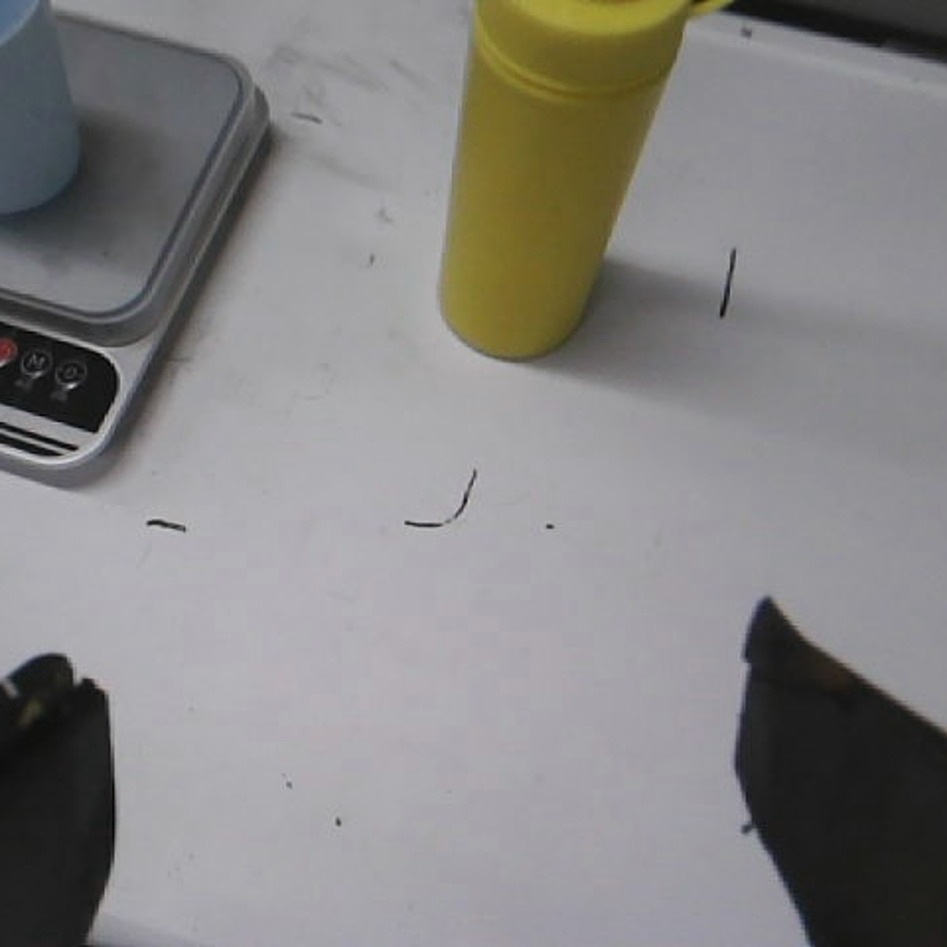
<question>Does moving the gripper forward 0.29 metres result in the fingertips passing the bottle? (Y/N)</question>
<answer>Y.</answer>
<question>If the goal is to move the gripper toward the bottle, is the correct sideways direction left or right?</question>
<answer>Right.</answer>
